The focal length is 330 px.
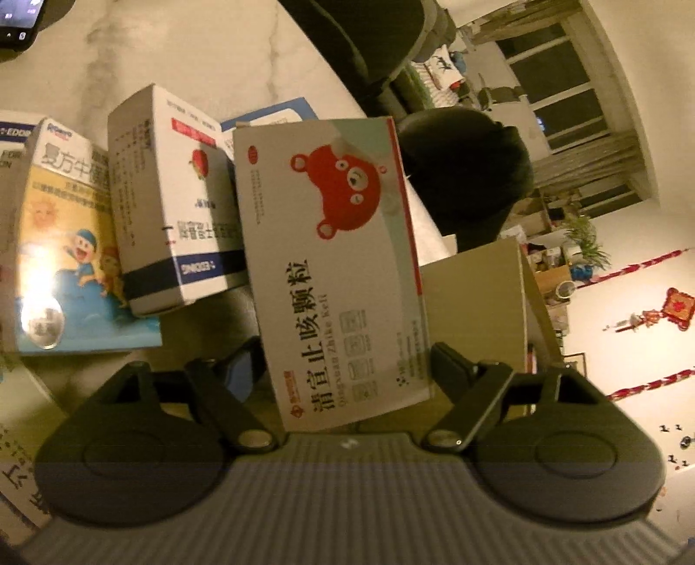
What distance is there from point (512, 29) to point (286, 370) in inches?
196.97

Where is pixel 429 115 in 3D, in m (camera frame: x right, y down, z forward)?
(0.201, -0.389, 0.736)

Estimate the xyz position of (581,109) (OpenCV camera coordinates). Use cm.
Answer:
(350.6, -241.6, 349.8)

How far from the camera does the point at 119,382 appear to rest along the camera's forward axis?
7.4cm

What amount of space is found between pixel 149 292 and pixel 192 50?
21.4cm

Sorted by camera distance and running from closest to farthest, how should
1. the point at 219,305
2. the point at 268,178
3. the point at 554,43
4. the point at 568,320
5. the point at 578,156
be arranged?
the point at 268,178 → the point at 219,305 → the point at 568,320 → the point at 554,43 → the point at 578,156

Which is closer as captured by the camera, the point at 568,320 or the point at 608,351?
the point at 608,351

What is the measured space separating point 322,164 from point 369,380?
9.1 centimetres

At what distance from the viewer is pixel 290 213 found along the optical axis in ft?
0.423

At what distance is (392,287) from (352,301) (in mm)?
18

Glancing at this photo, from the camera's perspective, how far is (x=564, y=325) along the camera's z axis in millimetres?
2625

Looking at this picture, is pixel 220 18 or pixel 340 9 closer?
pixel 220 18

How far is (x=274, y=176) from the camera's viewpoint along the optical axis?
0.127 metres

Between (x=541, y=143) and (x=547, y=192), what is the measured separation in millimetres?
779

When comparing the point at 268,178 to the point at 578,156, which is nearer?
the point at 268,178

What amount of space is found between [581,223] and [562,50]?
8.614 ft

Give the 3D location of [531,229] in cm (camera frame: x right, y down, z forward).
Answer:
(252.1, -55.3, 397.1)

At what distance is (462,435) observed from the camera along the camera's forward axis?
65 millimetres

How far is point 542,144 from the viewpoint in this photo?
407.6cm

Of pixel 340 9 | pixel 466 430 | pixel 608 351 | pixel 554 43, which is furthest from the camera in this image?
pixel 554 43

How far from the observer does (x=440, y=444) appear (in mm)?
62

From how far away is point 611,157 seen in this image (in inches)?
137.09

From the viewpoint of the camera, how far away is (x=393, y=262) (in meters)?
0.137
